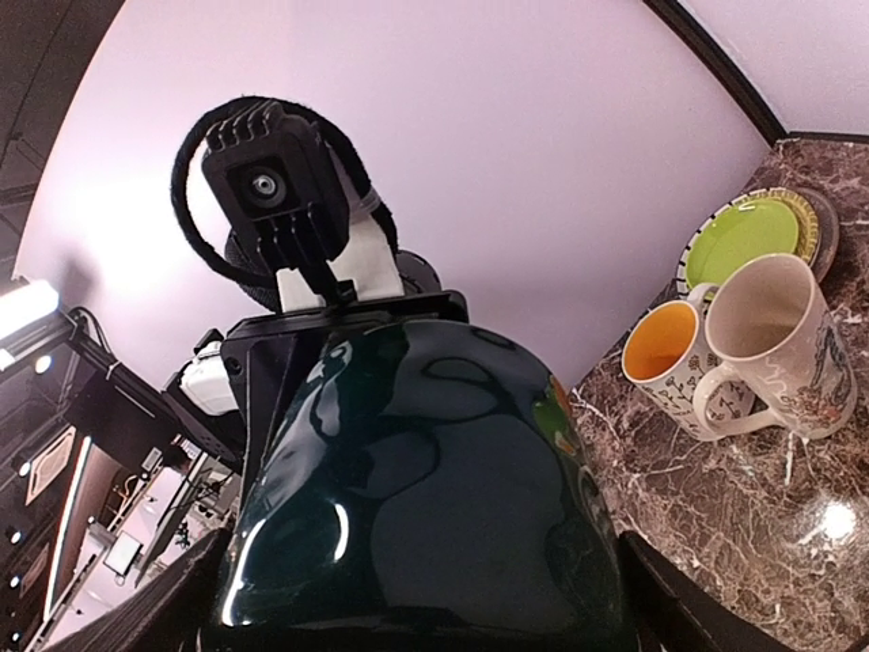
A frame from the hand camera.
<question>Would the gripper still be short of the cup located at <770, 326> after advancing 0.37 m in the direction it points?
a: Yes b: No</question>
<answer>b</answer>
<question>The cup located at <770, 326>, relative to the gripper: left side or right side?
a: right b: left</question>
<answer>a</answer>
